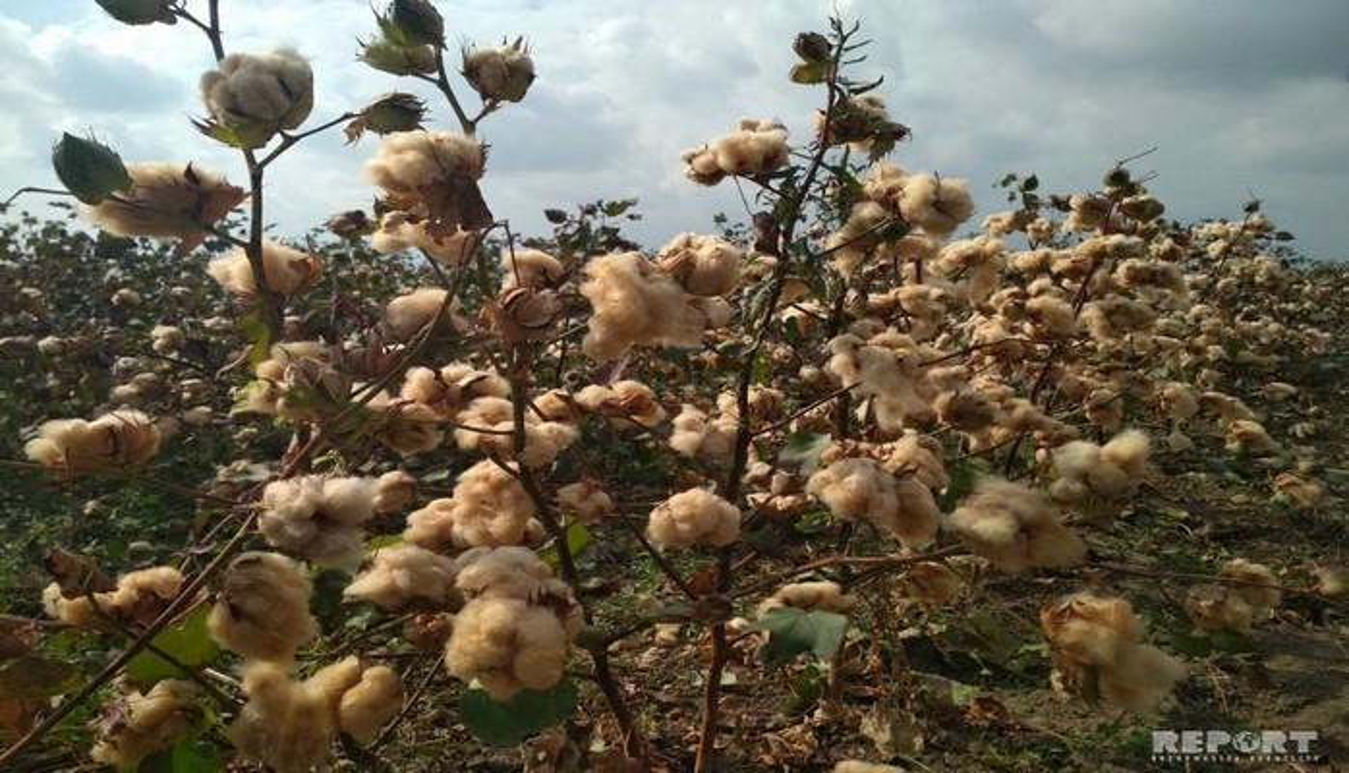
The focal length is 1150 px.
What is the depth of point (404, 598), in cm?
55.8
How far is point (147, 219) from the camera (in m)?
0.60
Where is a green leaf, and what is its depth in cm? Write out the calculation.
Position in the image: (516, 714)
Edges: (462, 721), (576, 702)
Apparent span = √((576 − 462)² + (721 − 702)²) = 116 px
Real span ≈ 6.1 cm
Distance from the camera = focal length × real span ÷ apparent span = 1150 × 6.1 ÷ 116 = 60.5 cm
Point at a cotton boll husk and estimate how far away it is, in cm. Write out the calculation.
Position in the image: (169, 203)
Edges: (82, 211), (248, 194)
Apparent span = √((248 − 82)² + (211 − 194)²) = 167 px
Real span ≈ 8.8 cm
Distance from the camera = focal length × real span ÷ apparent span = 1150 × 8.8 ÷ 167 = 60.6 cm
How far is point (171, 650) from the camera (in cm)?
60.6
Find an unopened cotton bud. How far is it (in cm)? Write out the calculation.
Position in the image: (89, 169)
Edges: (53, 149), (124, 190)
Apparent span = √((124 − 53)² + (190 − 149)²) = 82 px
Real span ≈ 4.0 cm
Distance from the camera = focal length × real span ÷ apparent span = 1150 × 4.0 ÷ 82 = 56.1 cm
